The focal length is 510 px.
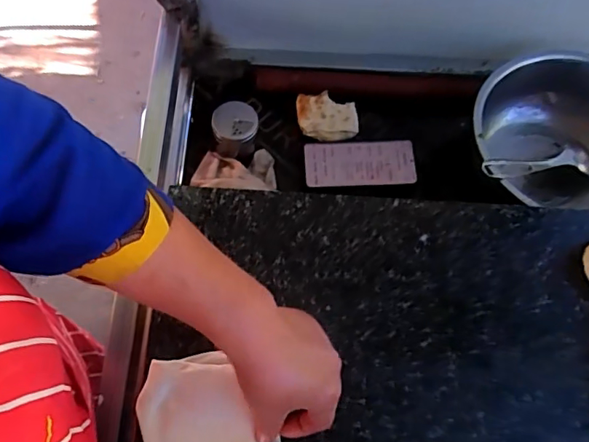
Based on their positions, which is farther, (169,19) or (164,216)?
(169,19)

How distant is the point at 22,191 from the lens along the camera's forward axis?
265 mm

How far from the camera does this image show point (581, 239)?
1.723 ft

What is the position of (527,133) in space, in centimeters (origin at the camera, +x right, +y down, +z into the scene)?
(34.0, -12.9, 80.7)

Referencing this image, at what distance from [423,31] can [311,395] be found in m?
0.602

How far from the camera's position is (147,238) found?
0.983ft

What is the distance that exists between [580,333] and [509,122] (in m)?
0.395

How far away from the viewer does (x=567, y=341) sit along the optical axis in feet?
1.618

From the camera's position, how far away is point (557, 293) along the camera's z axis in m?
0.510

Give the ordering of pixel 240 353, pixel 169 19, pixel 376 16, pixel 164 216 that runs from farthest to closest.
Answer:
1. pixel 376 16
2. pixel 169 19
3. pixel 240 353
4. pixel 164 216

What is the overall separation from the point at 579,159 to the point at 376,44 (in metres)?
0.323

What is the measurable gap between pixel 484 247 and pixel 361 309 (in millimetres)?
137

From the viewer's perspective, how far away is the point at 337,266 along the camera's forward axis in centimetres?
50.5

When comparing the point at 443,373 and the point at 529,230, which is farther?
the point at 529,230

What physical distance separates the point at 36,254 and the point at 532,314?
43.3 cm

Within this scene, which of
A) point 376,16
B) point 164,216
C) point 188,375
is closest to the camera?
point 164,216

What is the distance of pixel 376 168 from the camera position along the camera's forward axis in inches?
29.12

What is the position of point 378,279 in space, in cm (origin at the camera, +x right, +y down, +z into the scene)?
(7.8, 5.6, 50.4)

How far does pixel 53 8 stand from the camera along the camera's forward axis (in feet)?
5.561

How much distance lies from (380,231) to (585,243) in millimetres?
190

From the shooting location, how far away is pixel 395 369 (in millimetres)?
473

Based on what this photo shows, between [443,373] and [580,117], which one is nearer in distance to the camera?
[443,373]

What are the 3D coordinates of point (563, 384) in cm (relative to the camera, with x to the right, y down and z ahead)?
(23.4, 14.5, 48.1)
